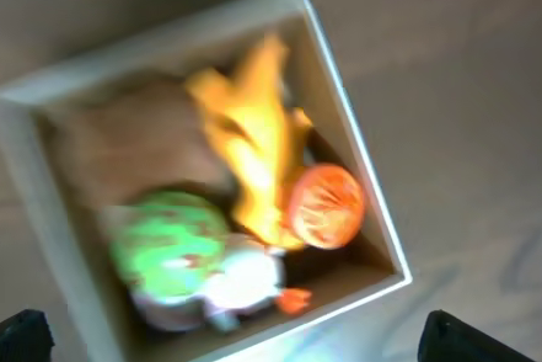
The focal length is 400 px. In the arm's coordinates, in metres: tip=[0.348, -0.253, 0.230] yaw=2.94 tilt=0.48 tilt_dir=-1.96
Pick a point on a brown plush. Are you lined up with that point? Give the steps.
Brown plush: at (133, 147)
Spot straight below the gripper: (203, 252)
Error right in the picture: about -0.042 m
Error up in the picture: about 0.063 m
Picture right, in the arm's axes = (cos(yaw), sin(yaw)) = (cos(2.94), sin(2.94)) = (-0.980, 0.200)
Picture up, in the arm's axes = (-sin(yaw), cos(yaw)) = (-0.200, -0.980)
Move = error right * picture right + error up * picture up = -0.042 * (-0.980, 0.200) + 0.063 * (-0.200, -0.980) = (0.029, -0.070) m
Target = tip + move = (0.348, -0.253) + (0.029, -0.070) = (0.377, -0.323) m
Length of the move = sqrt(0.029^2 + (-0.070)^2) = 0.076 m
Lined up (within 0.02 m)? 0.076 >= 0.02, so no
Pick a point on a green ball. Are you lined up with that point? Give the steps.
Green ball: at (168, 246)
Spot straight below the gripper: (203, 252)
Error right in the picture: about -0.019 m
Error up in the picture: about 0.003 m
Picture right, in the arm's axes = (cos(yaw), sin(yaw)) = (cos(2.94), sin(2.94)) = (-0.980, 0.200)
Picture up, in the arm's axes = (-sin(yaw), cos(yaw)) = (-0.200, -0.980)
Move = error right * picture right + error up * picture up = -0.019 * (-0.980, 0.200) + 0.003 * (-0.200, -0.980) = (0.018, -0.007) m
Target = tip + move = (0.348, -0.253) + (0.018, -0.007) = (0.366, -0.260) m
Length of the move = sqrt(0.018^2 + (-0.007)^2) = 0.019 m
Lined up (within 0.02 m)? 0.019 < 0.02, so yes
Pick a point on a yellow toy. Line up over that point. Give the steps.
Yellow toy: at (256, 136)
Spot straight below the gripper: (203, 252)
Error right in the picture: about 0.036 m
Error up in the picture: about 0.073 m
Picture right, in the arm's axes = (cos(yaw), sin(yaw)) = (cos(2.94), sin(2.94)) = (-0.980, 0.200)
Picture up, in the arm's axes = (-sin(yaw), cos(yaw)) = (-0.200, -0.980)
Move = error right * picture right + error up * picture up = 0.036 * (-0.980, 0.200) + 0.073 * (-0.200, -0.980) = (-0.050, -0.064) m
Target = tip + move = (0.348, -0.253) + (-0.050, -0.064) = (0.298, -0.317) m
Length of the move = sqrt((-0.050)^2 + (-0.064)^2) = 0.081 m
Already lined up (within 0.02 m)? 0.081 >= 0.02, so no
